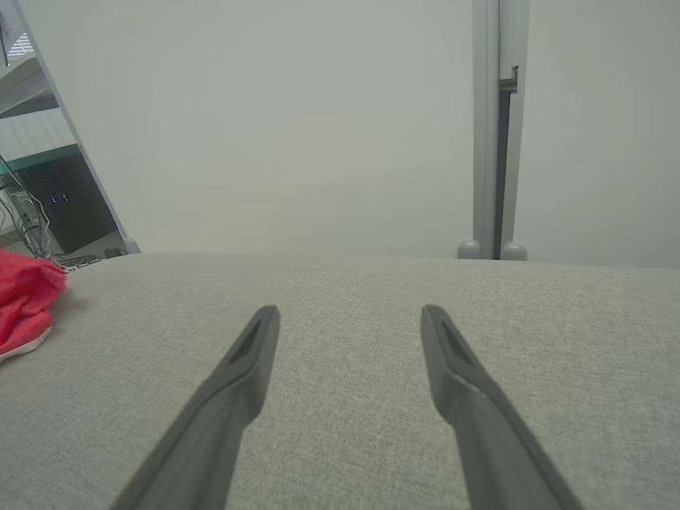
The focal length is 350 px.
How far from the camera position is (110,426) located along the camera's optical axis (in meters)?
0.184

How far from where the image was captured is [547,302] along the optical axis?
0.225 metres

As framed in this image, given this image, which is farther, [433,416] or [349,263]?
[349,263]

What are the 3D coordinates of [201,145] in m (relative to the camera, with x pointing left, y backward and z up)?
(0.296, -0.764, 0.233)

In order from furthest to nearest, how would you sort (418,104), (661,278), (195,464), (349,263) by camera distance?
(418,104), (349,263), (661,278), (195,464)

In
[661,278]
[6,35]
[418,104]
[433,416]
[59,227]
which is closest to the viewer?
[433,416]

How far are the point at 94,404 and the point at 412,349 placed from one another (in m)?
0.195

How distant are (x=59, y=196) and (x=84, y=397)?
5.667ft

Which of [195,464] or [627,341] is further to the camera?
[627,341]

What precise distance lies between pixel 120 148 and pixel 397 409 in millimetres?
966

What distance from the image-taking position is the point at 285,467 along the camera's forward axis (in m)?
0.143

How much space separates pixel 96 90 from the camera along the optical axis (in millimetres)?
822

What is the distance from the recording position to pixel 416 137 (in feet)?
1.885

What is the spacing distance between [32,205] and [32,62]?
78.9 centimetres

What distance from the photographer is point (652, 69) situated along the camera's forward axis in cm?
42.0

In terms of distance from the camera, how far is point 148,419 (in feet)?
0.599

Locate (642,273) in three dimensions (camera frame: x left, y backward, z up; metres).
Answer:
(-0.228, -0.255, -0.013)

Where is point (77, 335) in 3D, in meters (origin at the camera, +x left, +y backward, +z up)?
(0.226, -0.293, -0.069)

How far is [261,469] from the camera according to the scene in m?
0.144

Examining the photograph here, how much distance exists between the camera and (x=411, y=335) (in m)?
0.211

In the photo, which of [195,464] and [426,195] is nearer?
[195,464]

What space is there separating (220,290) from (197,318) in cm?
5.4

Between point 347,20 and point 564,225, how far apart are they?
453 mm
